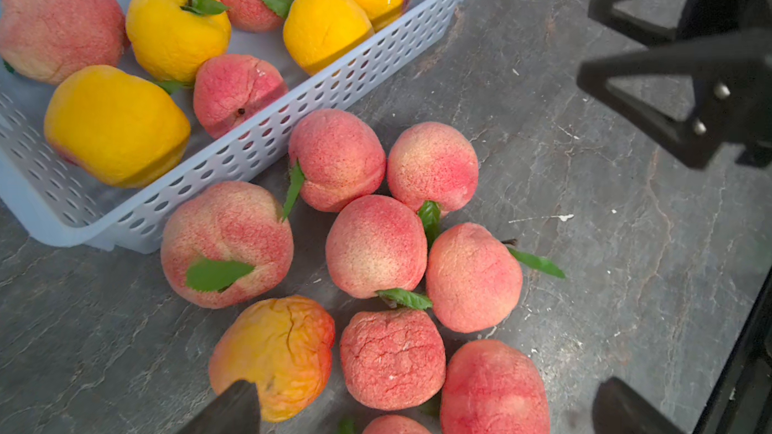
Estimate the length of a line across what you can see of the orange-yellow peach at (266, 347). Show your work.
Real size ~ 6.3 cm
Edges: (230, 326), (326, 382)
Size in the image = sqrt((326 - 230)**2 + (382 - 326)**2) = 111 px
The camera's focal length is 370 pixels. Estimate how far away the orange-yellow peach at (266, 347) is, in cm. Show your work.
Depth = focal length * real size / size in the image = 370 * 6.3 / 111 = 21.0 cm
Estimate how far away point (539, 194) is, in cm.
35.0
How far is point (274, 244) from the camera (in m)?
0.227
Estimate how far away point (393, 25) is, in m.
0.270
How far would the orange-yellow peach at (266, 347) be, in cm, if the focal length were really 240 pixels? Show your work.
Depth = focal length * real size / size in the image = 240 * 6.3 / 111 = 13.6 cm
